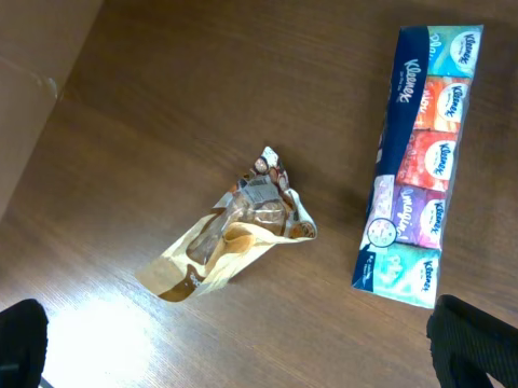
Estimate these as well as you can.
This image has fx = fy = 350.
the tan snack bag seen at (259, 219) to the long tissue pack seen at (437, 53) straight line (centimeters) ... 23.7
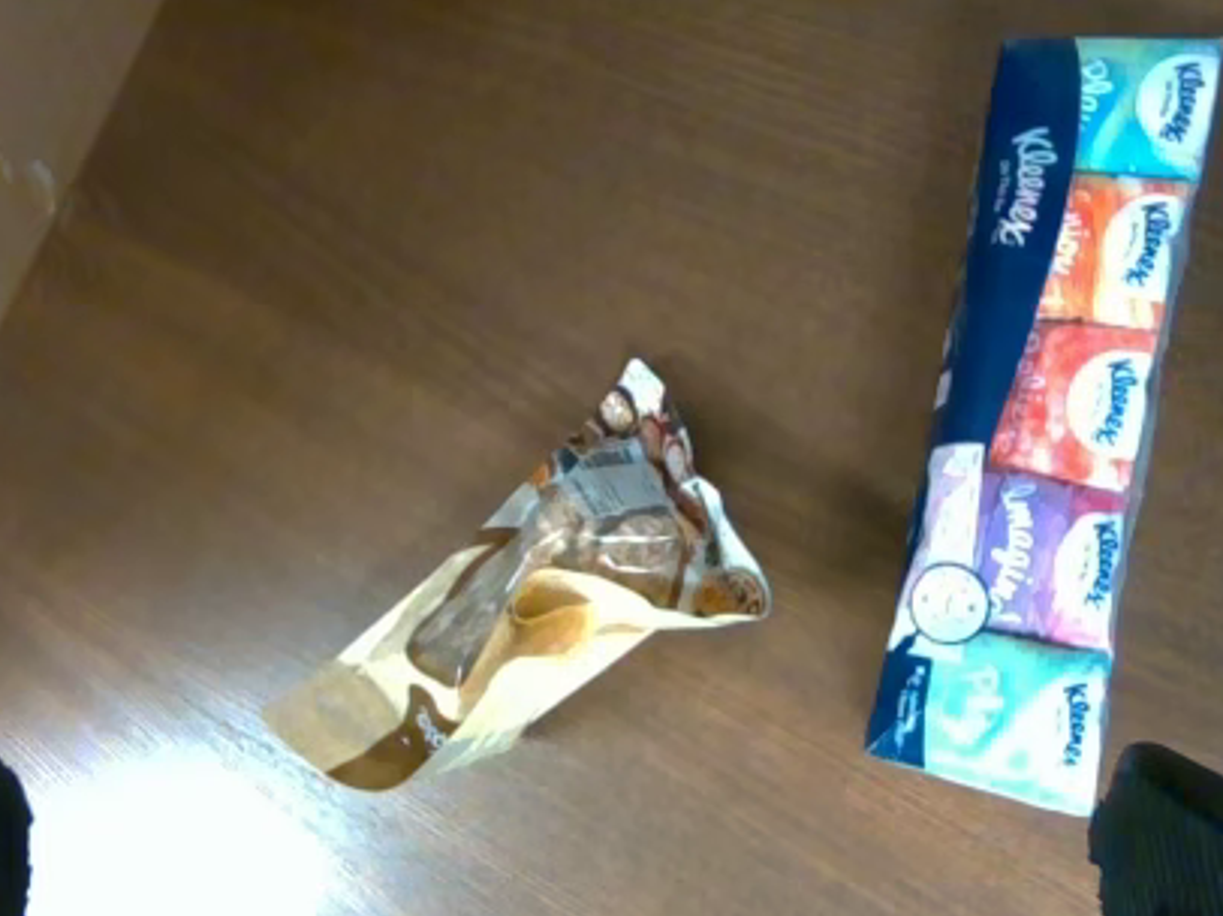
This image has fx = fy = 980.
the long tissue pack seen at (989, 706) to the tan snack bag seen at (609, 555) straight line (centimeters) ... 14.4
